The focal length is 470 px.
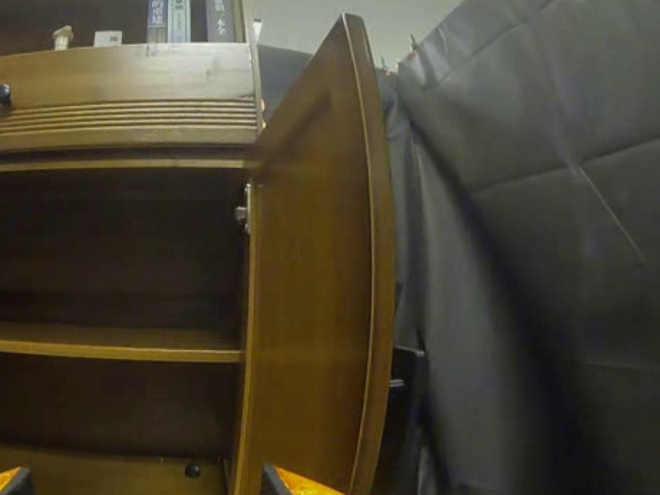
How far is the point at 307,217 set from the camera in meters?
0.29

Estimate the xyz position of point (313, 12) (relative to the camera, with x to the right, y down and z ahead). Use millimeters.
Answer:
(24, -951, 1489)

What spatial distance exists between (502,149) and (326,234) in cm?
89.3

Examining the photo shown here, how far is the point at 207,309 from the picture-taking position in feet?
2.45

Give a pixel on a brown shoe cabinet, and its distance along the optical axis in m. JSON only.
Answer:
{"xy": [46, 99], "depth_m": 0.392}

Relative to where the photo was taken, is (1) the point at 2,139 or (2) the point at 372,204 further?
(1) the point at 2,139

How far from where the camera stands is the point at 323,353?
24.7 cm

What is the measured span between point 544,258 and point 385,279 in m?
0.81

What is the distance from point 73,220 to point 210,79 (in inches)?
16.20

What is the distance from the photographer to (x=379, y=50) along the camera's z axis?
154.8cm

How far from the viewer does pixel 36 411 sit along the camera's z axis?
0.67 metres

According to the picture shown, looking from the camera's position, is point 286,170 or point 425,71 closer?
point 286,170

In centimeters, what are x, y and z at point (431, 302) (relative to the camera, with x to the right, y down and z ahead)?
(29.4, 16.4, 128.7)

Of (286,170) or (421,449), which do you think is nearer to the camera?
(286,170)

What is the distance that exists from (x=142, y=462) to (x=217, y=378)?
0.23 m

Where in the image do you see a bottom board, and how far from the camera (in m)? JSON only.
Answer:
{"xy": [73, 492], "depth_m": 0.497}

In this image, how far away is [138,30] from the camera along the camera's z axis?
2.536 feet

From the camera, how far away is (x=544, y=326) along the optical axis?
87.3 centimetres

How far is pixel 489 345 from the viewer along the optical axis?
1.04 metres
